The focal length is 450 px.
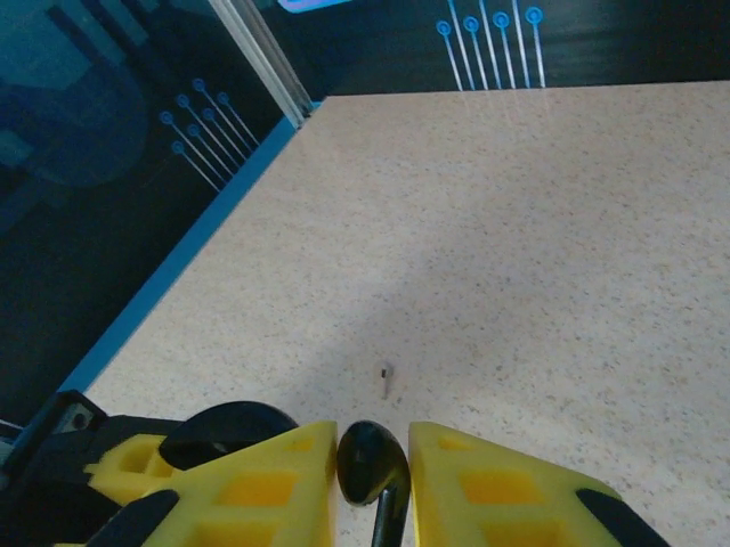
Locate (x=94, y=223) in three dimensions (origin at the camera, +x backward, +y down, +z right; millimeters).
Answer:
(-605, -74, -373)

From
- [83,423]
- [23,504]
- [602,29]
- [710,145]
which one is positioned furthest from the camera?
[602,29]

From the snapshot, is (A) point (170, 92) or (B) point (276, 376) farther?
(A) point (170, 92)

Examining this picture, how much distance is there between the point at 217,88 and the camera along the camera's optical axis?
697 millimetres

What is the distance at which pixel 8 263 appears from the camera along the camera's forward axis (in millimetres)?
543

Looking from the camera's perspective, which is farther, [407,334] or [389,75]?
[389,75]

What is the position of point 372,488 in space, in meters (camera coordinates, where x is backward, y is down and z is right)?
(-0.085, 0.040, 0.001)

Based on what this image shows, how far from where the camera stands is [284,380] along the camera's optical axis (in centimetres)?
43.6

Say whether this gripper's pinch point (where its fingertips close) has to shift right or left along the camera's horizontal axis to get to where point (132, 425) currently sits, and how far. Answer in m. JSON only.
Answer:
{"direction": "left", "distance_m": 0.085}

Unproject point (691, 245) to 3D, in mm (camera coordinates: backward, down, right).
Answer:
(-343, -25, 252)

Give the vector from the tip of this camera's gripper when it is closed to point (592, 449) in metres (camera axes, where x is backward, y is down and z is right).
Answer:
(-0.199, 0.079, 0.148)

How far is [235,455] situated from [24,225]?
626 millimetres

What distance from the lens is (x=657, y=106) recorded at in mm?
438

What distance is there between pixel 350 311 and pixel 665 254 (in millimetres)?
277

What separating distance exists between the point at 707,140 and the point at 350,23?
0.452m

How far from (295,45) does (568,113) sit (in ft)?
1.436

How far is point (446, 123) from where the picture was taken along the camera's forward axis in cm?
56.8

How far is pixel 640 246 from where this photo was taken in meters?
0.360

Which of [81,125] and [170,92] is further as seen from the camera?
[170,92]

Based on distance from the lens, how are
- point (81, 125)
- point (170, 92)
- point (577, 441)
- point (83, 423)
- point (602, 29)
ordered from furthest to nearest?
1. point (170, 92)
2. point (81, 125)
3. point (602, 29)
4. point (577, 441)
5. point (83, 423)

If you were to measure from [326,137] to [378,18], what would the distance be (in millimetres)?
175

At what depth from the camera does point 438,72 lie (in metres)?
0.596

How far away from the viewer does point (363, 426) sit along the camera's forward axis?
0.089m

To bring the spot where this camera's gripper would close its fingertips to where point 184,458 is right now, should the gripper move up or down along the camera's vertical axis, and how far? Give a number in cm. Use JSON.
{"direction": "down", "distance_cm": 2.0}

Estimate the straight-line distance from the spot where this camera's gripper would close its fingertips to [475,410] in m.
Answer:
0.269

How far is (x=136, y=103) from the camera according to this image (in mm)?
613

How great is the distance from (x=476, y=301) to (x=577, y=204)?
13.3cm
